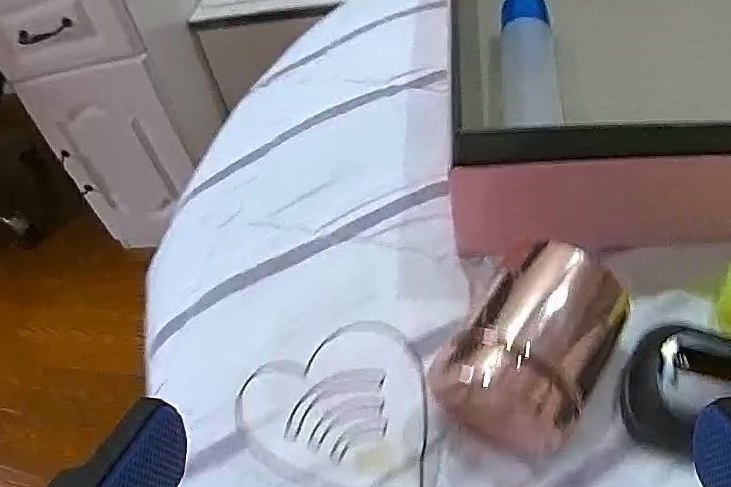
In this gripper camera view, is the rose-gold cylinder narrow enough to fit between fingers that open to 90 mm? Return a boolean.

True

what sideways direction should the rose-gold cylinder move in to be centred in the image horizontally?

left

